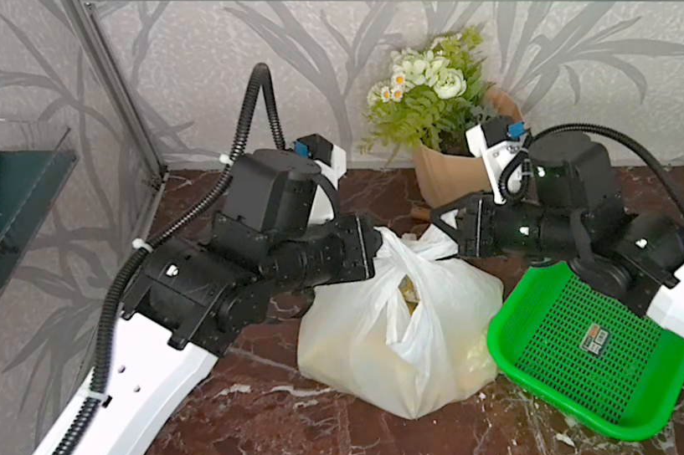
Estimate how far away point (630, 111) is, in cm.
118.7
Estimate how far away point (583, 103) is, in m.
1.166
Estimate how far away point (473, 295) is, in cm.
82.2
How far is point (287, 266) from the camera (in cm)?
52.2
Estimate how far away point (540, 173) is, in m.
0.558
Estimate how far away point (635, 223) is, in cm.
56.3
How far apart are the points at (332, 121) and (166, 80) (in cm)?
30.6
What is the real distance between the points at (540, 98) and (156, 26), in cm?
68.6
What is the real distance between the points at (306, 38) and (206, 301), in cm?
72.1
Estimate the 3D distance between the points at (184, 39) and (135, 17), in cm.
8.1
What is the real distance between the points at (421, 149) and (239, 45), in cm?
36.8
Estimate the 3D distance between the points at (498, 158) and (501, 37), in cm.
47.8
